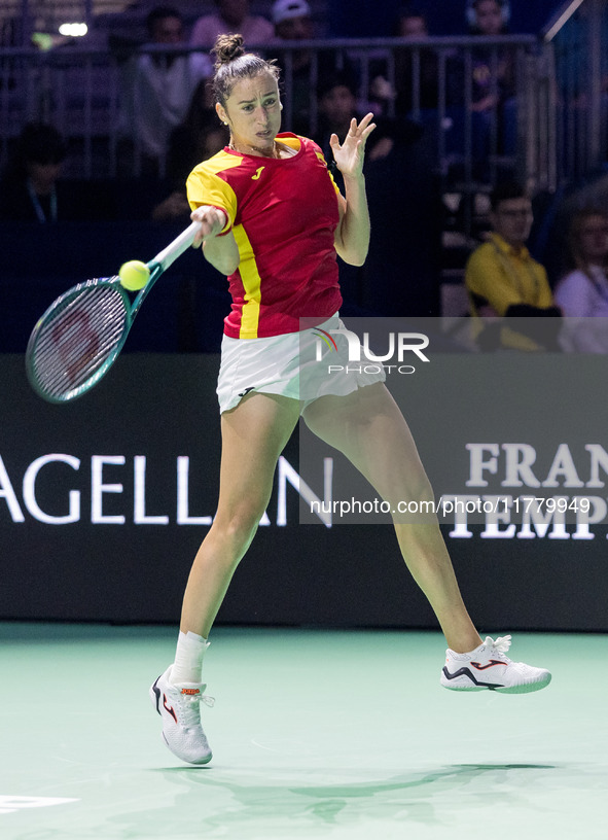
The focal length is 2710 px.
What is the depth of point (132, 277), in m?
5.977
